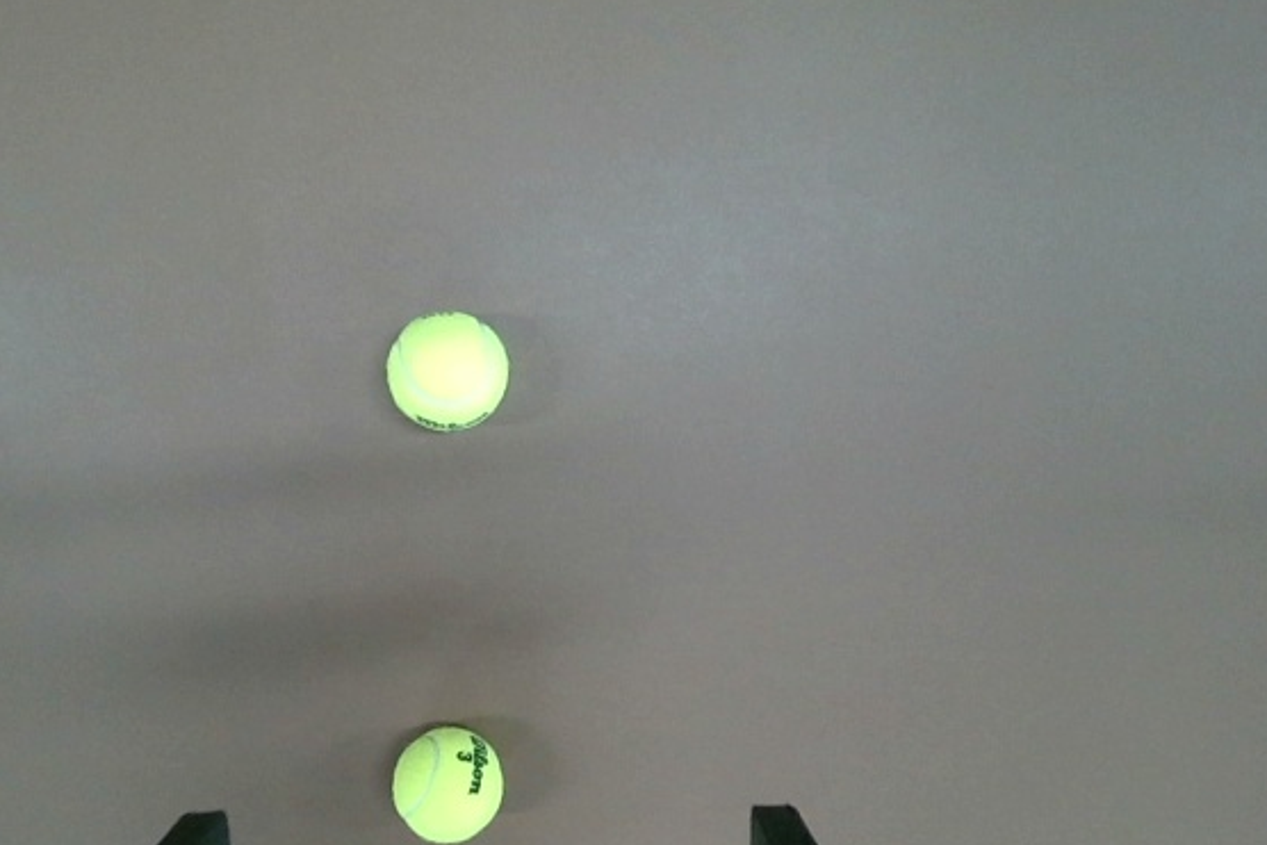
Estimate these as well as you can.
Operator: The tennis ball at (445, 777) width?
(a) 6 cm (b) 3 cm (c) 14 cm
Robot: (a)
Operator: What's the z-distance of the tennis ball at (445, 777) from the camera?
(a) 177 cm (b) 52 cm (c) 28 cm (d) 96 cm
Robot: (b)
